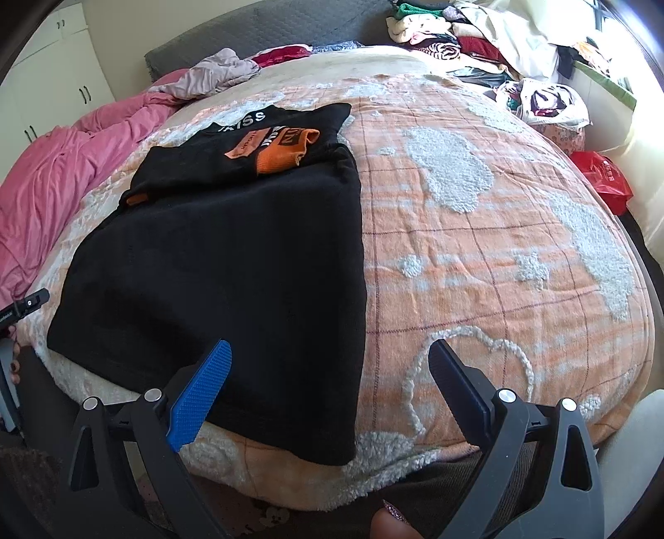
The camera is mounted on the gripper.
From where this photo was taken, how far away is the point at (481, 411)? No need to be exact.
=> 60 mm
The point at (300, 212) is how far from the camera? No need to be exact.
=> 185 mm
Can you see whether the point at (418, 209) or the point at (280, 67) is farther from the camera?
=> the point at (280, 67)
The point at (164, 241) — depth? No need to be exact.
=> 202 mm
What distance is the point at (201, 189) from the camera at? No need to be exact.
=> 264 mm
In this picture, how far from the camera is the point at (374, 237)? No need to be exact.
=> 184 mm
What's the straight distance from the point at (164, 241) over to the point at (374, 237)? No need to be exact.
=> 188 mm
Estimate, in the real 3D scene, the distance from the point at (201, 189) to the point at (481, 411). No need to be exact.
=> 318 mm
